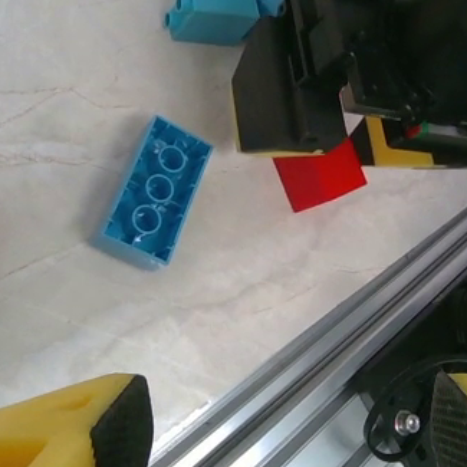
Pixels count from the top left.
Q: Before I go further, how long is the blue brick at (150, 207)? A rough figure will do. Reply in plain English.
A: Judging from the image, the blue brick at (150, 207) is about 66 mm long.
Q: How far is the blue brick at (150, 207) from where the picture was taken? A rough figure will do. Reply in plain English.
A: Seen from the camera, the blue brick at (150, 207) lies at a depth of 246 mm.
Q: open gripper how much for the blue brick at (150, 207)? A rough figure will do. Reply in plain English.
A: For the blue brick at (150, 207), the width is 31 mm.
